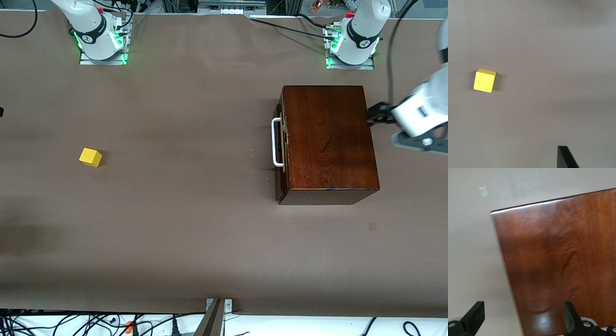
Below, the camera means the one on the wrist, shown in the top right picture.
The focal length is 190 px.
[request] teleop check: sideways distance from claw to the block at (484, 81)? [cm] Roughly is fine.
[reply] 7 cm left
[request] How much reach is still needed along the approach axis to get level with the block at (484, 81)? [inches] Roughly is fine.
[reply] Approximately 14 in
